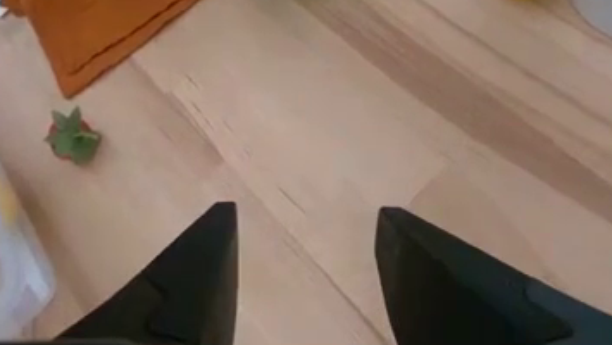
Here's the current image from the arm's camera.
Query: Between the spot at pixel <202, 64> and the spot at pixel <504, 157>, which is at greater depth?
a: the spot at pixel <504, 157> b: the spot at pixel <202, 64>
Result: b
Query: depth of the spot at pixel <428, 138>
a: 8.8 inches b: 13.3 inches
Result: b
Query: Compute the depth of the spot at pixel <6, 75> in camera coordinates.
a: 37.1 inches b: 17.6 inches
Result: b
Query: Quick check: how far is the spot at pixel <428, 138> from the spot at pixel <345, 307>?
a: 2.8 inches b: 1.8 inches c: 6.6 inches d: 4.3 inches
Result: d
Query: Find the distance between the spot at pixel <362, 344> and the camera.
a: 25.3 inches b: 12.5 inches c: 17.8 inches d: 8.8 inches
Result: b
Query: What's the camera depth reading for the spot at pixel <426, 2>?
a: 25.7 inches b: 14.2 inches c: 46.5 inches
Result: b
